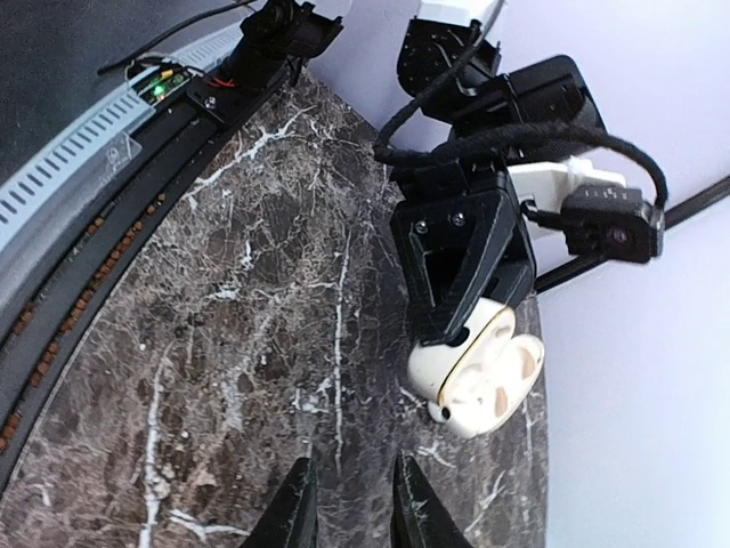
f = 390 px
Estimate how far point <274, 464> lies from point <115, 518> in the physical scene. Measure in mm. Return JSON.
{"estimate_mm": 135}
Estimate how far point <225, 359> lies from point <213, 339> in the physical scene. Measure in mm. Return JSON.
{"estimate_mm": 18}
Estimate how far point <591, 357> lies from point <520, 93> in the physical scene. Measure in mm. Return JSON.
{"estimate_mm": 655}
